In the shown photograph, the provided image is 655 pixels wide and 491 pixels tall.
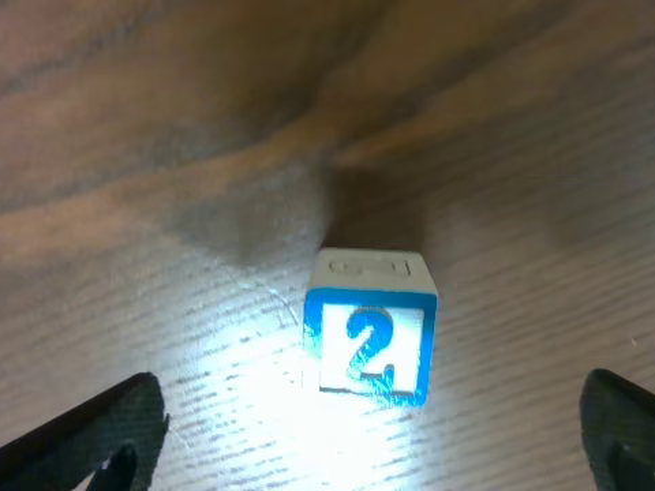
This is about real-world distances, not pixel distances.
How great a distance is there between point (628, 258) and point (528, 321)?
34 mm

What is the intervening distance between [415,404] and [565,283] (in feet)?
0.196

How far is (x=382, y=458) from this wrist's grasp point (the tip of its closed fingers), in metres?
0.063

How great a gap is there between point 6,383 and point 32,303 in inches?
1.19

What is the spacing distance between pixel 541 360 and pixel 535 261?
33 mm

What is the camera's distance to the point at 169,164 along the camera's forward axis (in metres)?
0.125

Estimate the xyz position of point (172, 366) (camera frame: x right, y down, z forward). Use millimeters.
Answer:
(-47, 37, 141)

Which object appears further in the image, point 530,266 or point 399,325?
point 530,266

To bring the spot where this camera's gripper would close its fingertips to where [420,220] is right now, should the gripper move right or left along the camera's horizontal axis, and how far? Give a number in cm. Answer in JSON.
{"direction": "right", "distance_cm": 1.8}

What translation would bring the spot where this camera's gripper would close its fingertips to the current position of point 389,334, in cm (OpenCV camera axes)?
(0.6, -1.4, 0.6)

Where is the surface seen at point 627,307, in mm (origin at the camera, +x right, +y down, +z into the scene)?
(91, 19, 126)

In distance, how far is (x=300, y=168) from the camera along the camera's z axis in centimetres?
12.2

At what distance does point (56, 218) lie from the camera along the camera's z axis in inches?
5.18

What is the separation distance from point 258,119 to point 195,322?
63mm

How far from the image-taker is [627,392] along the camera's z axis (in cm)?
7.5

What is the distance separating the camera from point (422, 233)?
12.4cm

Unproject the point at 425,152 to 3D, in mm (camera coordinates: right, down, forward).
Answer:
(27, -25, 119)

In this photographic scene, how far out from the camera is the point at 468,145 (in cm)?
11.7

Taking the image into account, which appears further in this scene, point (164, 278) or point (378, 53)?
point (164, 278)

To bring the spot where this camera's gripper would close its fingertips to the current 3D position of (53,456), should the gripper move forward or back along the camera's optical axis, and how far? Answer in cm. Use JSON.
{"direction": "back", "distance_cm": 2.4}

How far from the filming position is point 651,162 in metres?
0.114

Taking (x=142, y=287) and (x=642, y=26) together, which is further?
(x=142, y=287)

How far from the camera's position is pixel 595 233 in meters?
0.121

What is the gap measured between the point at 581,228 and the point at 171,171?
117 mm

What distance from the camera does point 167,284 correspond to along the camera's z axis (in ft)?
0.441
